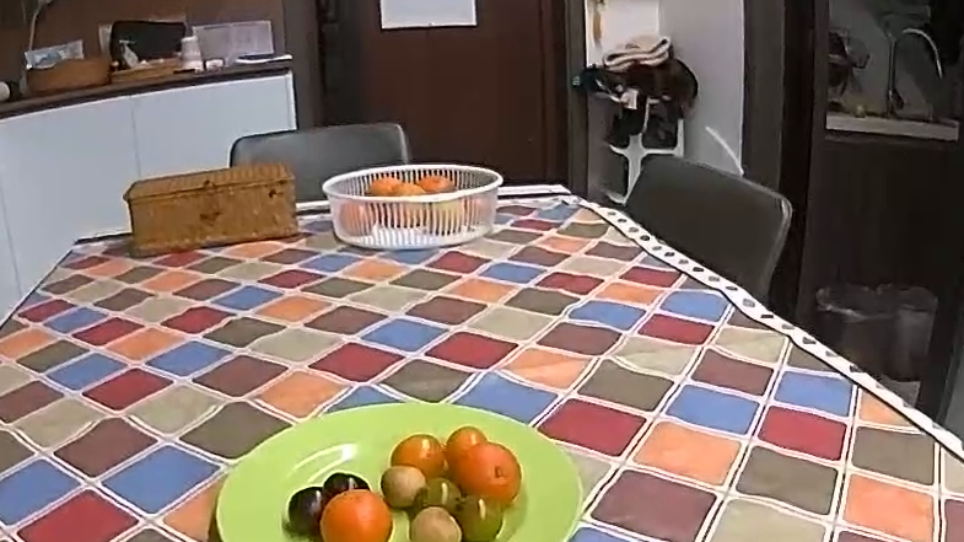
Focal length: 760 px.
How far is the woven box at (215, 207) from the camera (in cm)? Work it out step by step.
Physical size ≈ 24.3 cm
Opposite edges: (130, 217), (292, 198)
Apparent size = √((292 - 130)² + (217 - 198)²) = 163 px
Depth = focal length · physical size / apparent size = 760 · 24.3 / 163 = 113.3 cm
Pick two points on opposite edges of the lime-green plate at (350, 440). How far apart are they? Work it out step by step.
Physical size ≈ 21.4 cm
Opposite edges: (216, 508), (580, 508)
Apparent size = 580 - 216 = 364 px
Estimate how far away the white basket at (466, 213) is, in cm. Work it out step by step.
Physical size ≈ 23.3 cm
Opposite edges: (329, 206), (496, 206)
Apparent size = 496 - 329 = 167 px
Depth = focal length · physical size / apparent size = 760 · 23.3 / 167 = 106.0 cm
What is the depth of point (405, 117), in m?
2.495
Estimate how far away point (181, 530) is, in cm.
45.7
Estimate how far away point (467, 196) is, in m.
0.969
